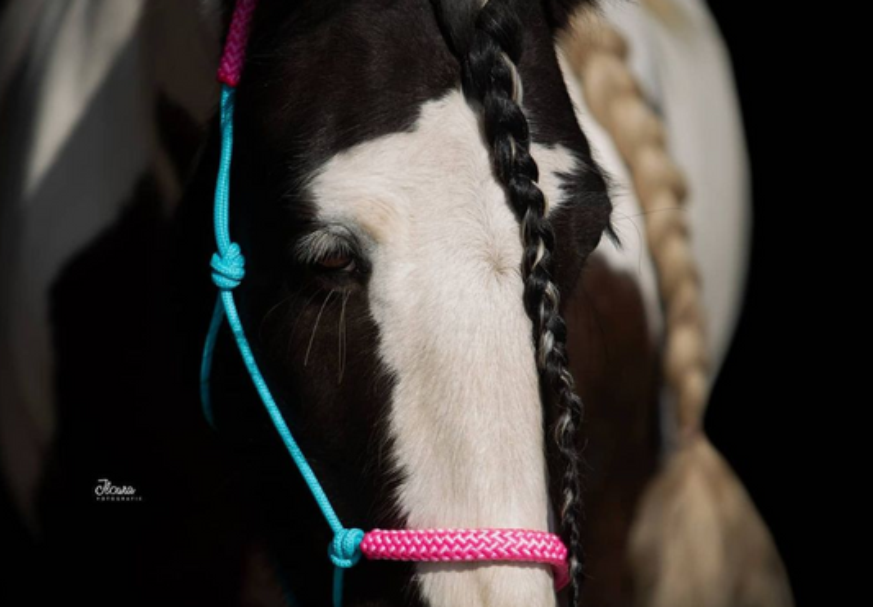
The breadth of the pink braided rope at column 469, row 547 is about 2.3 cm.
